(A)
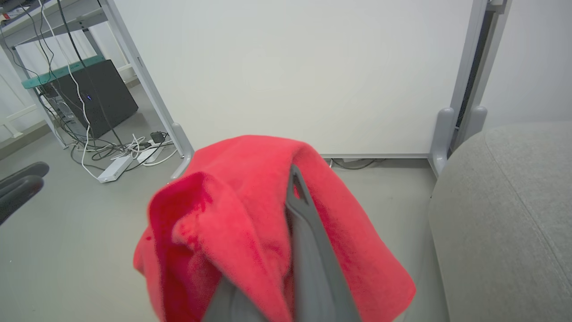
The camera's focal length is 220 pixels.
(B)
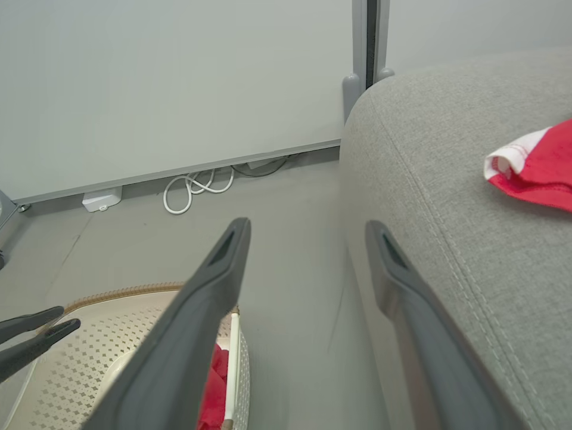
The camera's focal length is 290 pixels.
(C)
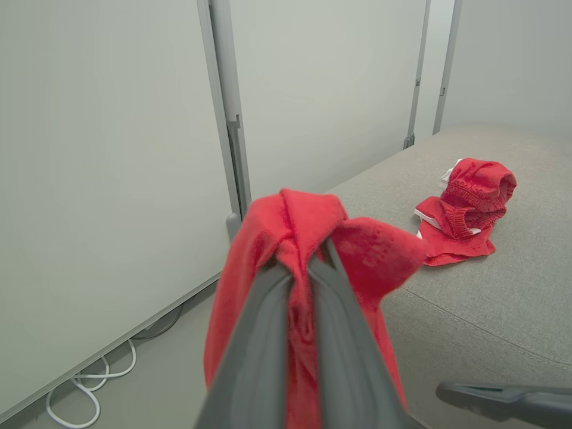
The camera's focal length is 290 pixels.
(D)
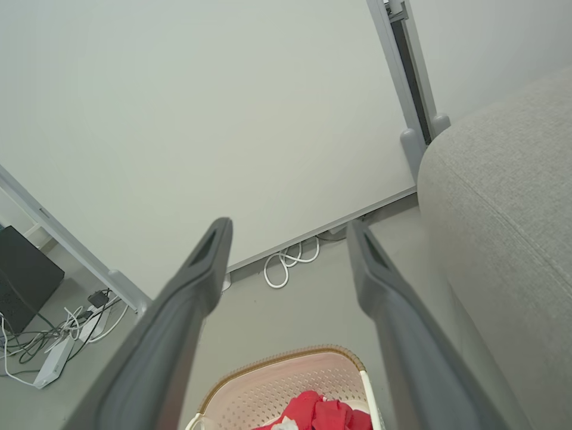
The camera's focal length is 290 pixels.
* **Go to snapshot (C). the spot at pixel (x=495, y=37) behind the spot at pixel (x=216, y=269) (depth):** 0.18 meters
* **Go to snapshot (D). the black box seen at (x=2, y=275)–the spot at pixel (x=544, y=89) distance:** 2.26 meters
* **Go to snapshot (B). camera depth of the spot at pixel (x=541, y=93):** 0.24 meters
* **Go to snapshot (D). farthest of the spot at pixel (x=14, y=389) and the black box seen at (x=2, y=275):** the black box seen at (x=2, y=275)
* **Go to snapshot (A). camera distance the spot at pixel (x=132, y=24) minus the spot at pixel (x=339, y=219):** 0.56 meters
